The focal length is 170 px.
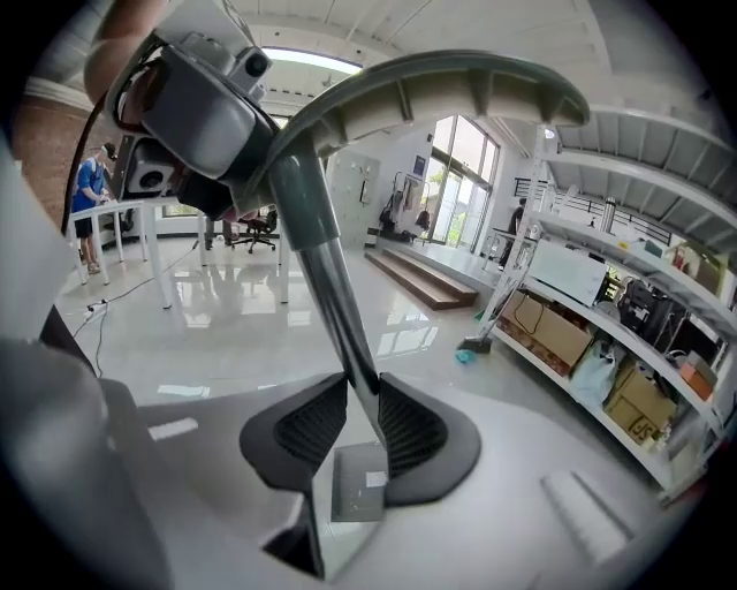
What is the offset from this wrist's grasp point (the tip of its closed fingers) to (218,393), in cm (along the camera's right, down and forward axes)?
(-49.0, 28.6, 32.7)

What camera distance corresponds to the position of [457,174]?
13.835ft

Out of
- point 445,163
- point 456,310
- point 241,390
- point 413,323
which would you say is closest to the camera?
point 241,390

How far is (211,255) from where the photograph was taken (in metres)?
1.689

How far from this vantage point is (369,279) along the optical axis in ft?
5.591

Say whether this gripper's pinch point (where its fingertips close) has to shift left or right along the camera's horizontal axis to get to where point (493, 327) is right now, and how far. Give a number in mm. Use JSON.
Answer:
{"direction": "right", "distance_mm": 849}

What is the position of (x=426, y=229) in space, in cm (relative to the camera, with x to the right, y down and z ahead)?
(154.9, -160.5, 419.5)

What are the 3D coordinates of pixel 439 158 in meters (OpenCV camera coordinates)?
(1.975, -3.618, 3.830)

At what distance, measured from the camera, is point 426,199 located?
4114mm

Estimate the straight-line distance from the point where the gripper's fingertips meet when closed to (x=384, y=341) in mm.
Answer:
781

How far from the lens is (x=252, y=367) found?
572 millimetres

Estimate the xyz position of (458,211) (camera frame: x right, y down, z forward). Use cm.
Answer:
(287.3, -251.4, 475.8)

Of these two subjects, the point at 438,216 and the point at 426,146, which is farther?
the point at 438,216

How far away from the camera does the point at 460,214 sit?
15.852ft

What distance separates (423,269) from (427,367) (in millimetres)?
1397

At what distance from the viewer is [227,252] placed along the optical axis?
1.821m

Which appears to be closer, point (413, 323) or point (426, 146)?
point (413, 323)

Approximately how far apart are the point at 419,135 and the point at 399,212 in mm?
2148

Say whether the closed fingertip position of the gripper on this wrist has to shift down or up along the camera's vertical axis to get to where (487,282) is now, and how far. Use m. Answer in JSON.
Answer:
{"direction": "up", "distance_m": 0.156}

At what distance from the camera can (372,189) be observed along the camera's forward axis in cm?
314.2

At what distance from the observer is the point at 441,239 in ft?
16.115

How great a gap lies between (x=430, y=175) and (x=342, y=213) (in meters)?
2.784

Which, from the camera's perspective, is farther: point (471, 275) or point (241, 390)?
point (471, 275)

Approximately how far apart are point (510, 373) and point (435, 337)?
0.513 meters

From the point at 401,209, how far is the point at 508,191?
434.4 centimetres

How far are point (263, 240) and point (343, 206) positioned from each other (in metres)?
1.555

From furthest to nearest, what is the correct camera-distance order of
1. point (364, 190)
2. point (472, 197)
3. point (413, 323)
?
point (472, 197) > point (364, 190) > point (413, 323)
